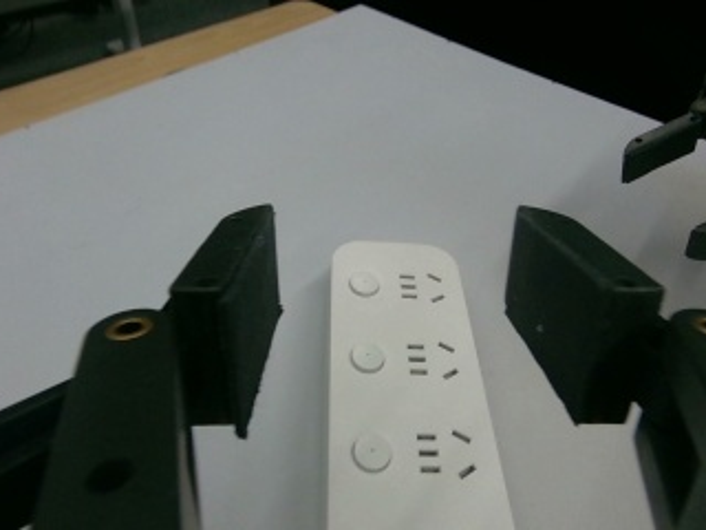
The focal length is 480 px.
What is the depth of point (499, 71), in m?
0.49
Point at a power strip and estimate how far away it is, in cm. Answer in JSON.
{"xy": [415, 480], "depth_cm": 17.9}
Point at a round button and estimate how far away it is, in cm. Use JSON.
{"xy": [369, 447], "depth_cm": 18.4}
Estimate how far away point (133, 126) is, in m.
0.37
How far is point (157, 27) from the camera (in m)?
1.57
